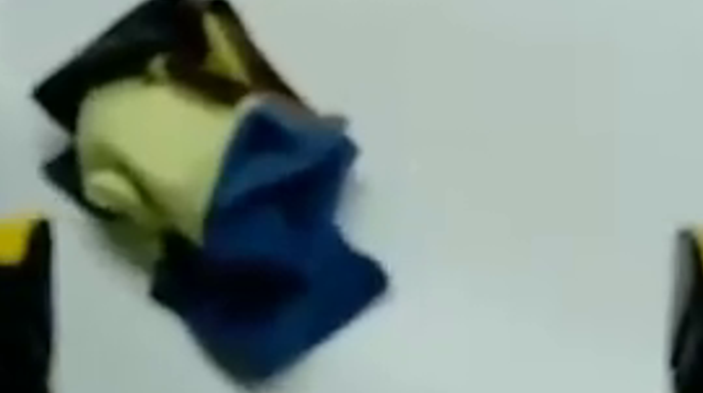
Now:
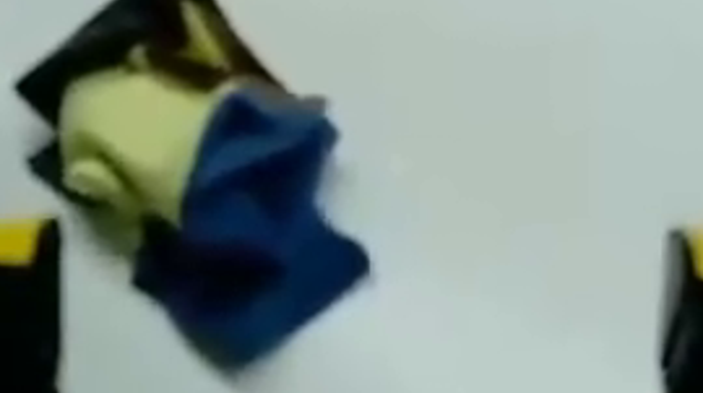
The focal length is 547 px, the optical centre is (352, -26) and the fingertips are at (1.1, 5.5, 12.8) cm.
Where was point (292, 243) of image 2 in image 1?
[313, 260]
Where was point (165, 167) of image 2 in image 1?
[187, 183]
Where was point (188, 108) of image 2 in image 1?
[210, 122]
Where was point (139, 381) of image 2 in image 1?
[156, 392]
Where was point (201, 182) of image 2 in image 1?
[224, 199]
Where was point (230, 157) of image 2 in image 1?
[253, 175]
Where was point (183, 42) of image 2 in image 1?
[204, 55]
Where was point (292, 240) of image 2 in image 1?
[313, 257]
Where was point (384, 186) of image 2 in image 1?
[401, 194]
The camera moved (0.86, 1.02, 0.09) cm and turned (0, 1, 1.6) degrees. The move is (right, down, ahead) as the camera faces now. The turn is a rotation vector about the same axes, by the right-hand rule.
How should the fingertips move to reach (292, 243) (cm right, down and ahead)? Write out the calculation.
In image 1: (313, 260)
Lens distortion: too large to triangulate
Estimated depth ≈ 22.4 cm
Right of the camera ≈ -2.7 cm
Down from the camera ≈ 12.1 cm
Offset = (right, down, depth) − fingertips = (-2.7, 12.1, 22.4) − (1.1, 5.5, 12.8) = (-3.8, 6.6, 9.6) cm
If I closed now, would that point be between the fingertips? no
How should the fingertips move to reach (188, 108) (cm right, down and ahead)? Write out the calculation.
In image 1: (210, 122)
Lens distortion: small
With the camera's turn undone = (210, 122) rotated by (0, -1, -1.6) degrees = (204, 127)
Disparity in y = 127 − 108 = 19 px
Pixels from centre = 127 − (-26) = 153 px
Depth = (focal length × move down − pixels from centre × move ahead) / disparity = (547 × 1.02 − 153 × 0.09) / 19 = (557.94 − 13.77) / 19 = 544.17 / 19 = 28.6 cm
Right of the camera ≈ -9.1 cm
Down from the camera ≈ 7.4 cm
Offset = (right, down, depth) − fingertips = (-9.1, 7.4, 28.6) − (1.1, 5.5, 12.8) = (-10.2, 1.9, 15.8) cm
If I closed now, would that point be between the fingertips? no
